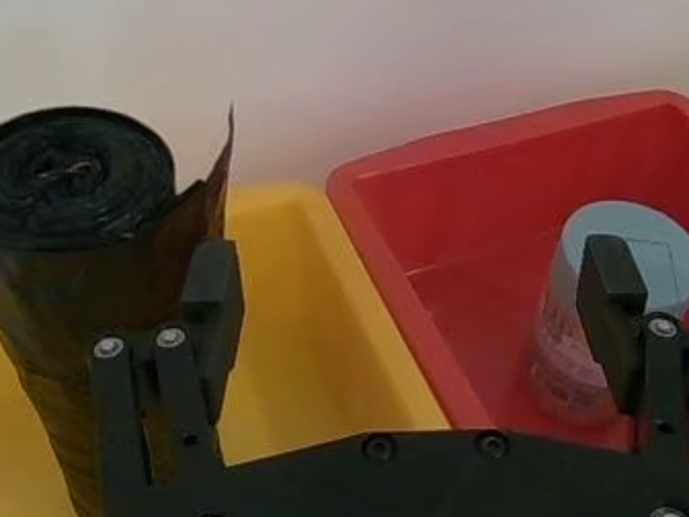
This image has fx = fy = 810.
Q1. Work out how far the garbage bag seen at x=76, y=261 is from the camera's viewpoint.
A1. roughly 16.4 cm

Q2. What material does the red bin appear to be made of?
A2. Smooth, rigid plastic.

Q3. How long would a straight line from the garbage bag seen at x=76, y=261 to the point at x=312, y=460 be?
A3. roughly 7.5 cm

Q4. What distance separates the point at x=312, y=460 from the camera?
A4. roughly 11.3 cm

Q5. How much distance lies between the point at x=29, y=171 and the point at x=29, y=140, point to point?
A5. roughly 0.9 cm

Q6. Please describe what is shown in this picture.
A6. A black gripper is positioned in front of a yellow bin and a red bin, with a dark roll of what appear to be bags at the left and a lidded, translucent container inside the red bin.

